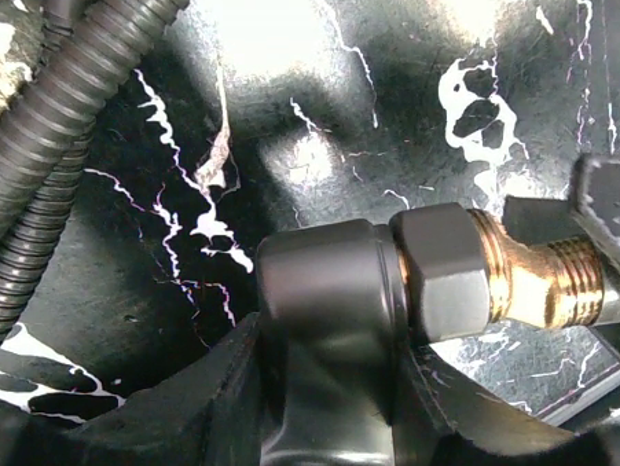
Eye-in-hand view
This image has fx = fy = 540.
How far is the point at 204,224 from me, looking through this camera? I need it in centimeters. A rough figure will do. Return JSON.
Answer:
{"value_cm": 16}
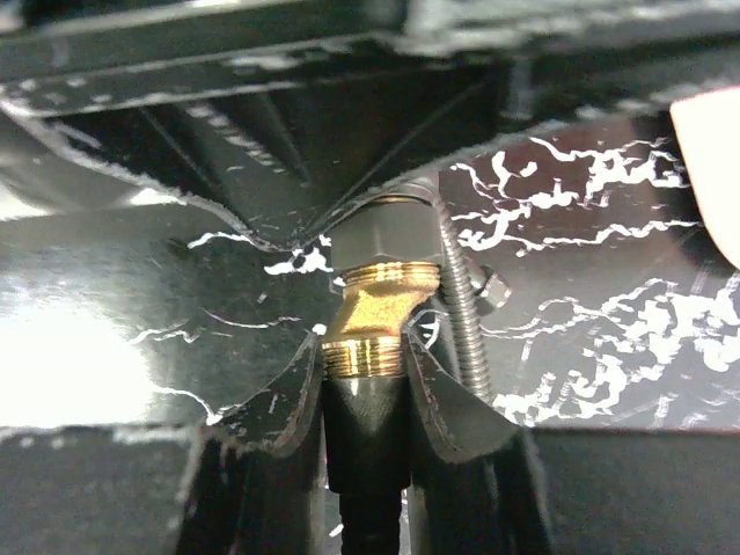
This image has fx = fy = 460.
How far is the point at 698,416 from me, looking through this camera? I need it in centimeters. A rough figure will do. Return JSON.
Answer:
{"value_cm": 32}
